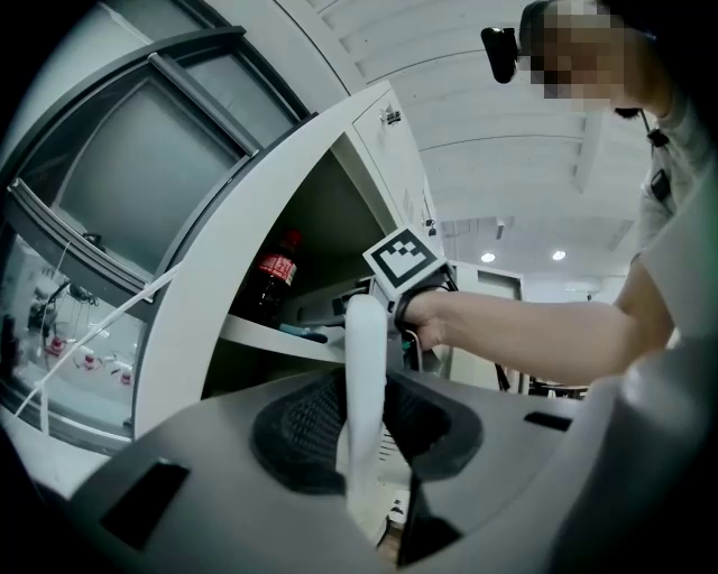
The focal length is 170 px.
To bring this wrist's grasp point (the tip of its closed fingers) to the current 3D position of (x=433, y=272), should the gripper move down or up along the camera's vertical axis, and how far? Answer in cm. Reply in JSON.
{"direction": "up", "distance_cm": 6.7}

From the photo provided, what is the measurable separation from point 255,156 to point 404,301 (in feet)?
3.268

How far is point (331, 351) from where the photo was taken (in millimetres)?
219

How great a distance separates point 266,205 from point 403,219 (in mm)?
266

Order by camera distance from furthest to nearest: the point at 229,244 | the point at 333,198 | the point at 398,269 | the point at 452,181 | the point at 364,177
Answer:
the point at 452,181, the point at 333,198, the point at 364,177, the point at 398,269, the point at 229,244

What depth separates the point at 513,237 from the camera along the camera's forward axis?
3.650 m

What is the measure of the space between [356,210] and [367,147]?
0.106m

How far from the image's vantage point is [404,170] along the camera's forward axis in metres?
0.323

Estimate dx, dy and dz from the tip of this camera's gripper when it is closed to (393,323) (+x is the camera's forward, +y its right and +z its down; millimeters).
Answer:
(48, 24, -18)

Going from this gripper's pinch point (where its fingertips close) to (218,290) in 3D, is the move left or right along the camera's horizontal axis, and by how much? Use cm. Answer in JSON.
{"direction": "left", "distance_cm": 7.5}

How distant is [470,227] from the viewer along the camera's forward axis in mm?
3993

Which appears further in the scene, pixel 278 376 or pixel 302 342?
pixel 278 376

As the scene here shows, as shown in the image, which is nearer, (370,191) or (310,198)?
(370,191)

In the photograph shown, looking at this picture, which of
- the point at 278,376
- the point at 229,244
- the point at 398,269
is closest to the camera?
the point at 229,244

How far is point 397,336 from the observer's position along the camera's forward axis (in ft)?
0.558

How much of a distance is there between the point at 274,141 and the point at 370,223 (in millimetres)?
951

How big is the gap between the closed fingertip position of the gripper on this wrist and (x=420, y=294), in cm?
9.2

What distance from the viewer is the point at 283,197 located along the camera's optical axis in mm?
95

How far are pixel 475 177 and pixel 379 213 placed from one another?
1.807 meters

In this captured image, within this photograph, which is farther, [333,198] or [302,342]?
[333,198]

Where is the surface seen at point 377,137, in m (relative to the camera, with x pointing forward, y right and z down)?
(0.217, 0.028, -0.239)

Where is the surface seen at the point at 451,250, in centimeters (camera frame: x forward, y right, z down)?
(504.9, 297.6, -117.9)

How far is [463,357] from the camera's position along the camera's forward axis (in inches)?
9.51

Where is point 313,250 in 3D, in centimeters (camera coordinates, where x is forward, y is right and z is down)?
(45.4, -12.9, -10.1)

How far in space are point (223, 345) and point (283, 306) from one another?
203mm

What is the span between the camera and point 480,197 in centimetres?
142.0

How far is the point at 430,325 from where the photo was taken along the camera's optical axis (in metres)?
0.165
